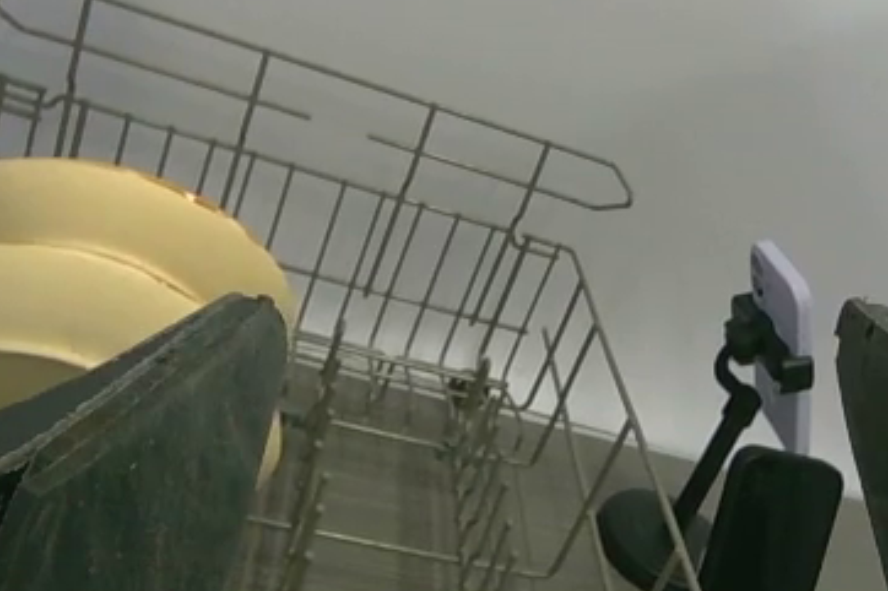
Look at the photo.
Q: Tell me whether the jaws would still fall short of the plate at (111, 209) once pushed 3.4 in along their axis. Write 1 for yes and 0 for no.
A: 1
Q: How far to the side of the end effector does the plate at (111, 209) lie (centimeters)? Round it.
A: 21 cm to the left
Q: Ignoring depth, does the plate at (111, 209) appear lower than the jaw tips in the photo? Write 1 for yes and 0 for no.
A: 0
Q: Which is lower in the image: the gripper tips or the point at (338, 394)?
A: the point at (338, 394)
